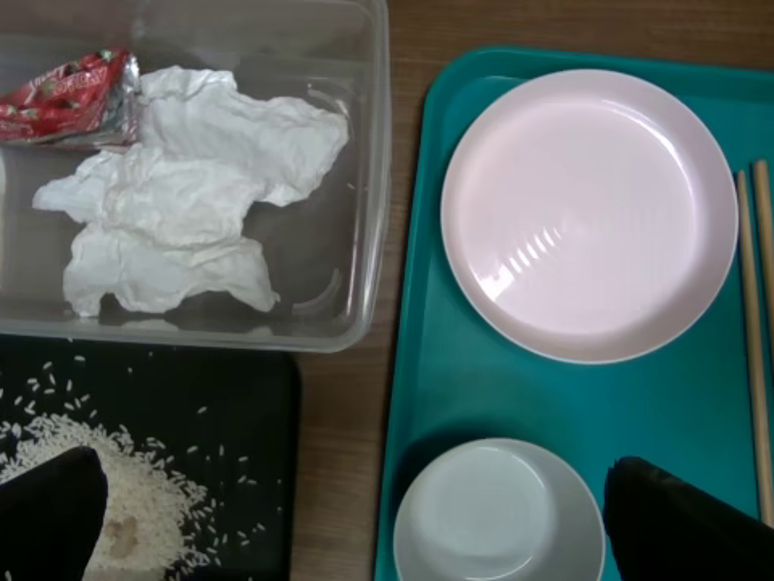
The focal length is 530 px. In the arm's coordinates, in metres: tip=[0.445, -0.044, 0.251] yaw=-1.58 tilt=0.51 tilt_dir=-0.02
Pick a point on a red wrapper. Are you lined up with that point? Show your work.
Red wrapper: pixel (71, 110)
Going straight down, the gripper lands at: (354, 363)
Gap right in the image ~ -0.174 m
Gap up in the image ~ 0.155 m
Image right, in the arm's axes = (cos(yaw), sin(yaw)) = (cos(-1.58), sin(-1.58)) = (-0.009, -1.000)
Image up, in the arm's axes = (-sin(yaw), cos(yaw)) = (1.000, -0.009)
Move = gap right * image right + gap up * image up = -0.174 * (-0.009, -1.000) + 0.155 * (1.000, -0.009) = (0.157, 0.173) m
New position = tip + move = (0.445, -0.044) + (0.157, 0.173) = (0.602, 0.129) m
Distance to move = sqrt(0.157**2 + 0.173**2) = 0.234 m
Lined up (within 0.02 m)? 0.234 >= 0.02, so no
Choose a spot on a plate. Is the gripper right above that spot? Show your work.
Plate: pixel (590, 194)
Going straight down, the gripper lands at: (354, 363)
Gap right in the image ~ 0.156 m
Gap up in the image ~ 0.113 m
Image right, in the arm's axes = (cos(yaw), sin(yaw)) = (cos(-1.58), sin(-1.58)) = (-0.009, -1.000)
Image up, in the arm's axes = (-sin(yaw), cos(yaw)) = (1.000, -0.009)
Move = gap right * image right + gap up * image up = 0.156 * (-0.009, -1.000) + 0.113 * (1.000, -0.009) = (0.112, -0.157) m
New position = tip + move = (0.445, -0.044) + (0.112, -0.157) = (0.557, -0.201) m
Distance to move = sqrt(0.112**2 + (-0.157)**2) = 0.193 m
Lined up (within 0.02 m)? 0.193 >= 0.02, so no
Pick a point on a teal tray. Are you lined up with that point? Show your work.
Teal tray: pixel (658, 409)
Going straight down, the gripper lands at: (354, 363)
Gap right in the image ~ 0.202 m
Gap up in the image ~ -0.028 m
Image right, in the arm's axes = (cos(yaw), sin(yaw)) = (cos(-1.58), sin(-1.58)) = (-0.009, -1.000)
Image up, in the arm's axes = (-sin(yaw), cos(yaw)) = (1.000, -0.009)
Move = gap right * image right + gap up * image up = 0.202 * (-0.009, -1.000) + (-0.028) * (1.000, -0.009) = (-0.030, -0.202) m
New position = tip + move = (0.445, -0.044) + (-0.030, -0.202) = (0.415, -0.246) m
Distance to move = sqrt((-0.030)**2 + (-0.202)**2) = 0.204 m
Lined up (within 0.02 m)? 0.204 >= 0.02, so no
